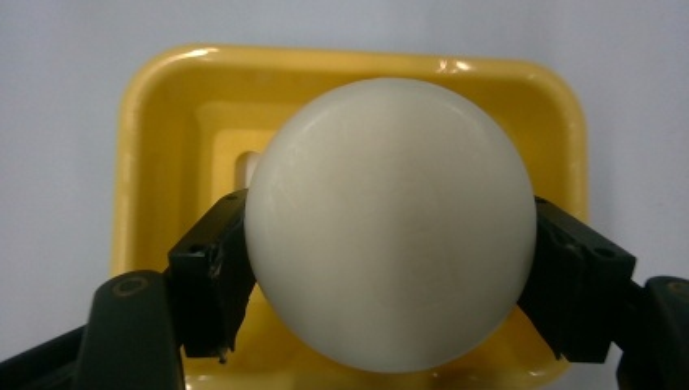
The distance from the white soap bar at (390, 223) to the spot at pixel (208, 294) is 0.036 metres.
The range from the camera to the white soap bar at (390, 223) is 0.066 metres.
The spot at pixel (439, 272) appears at a camera distance of 0.067 metres.
Looking through the camera, the spot at pixel (312, 56) is about 0.095 metres away.
For the spot at pixel (392, 18) versus the spot at pixel (208, 294), the deeper object is the spot at pixel (392, 18).
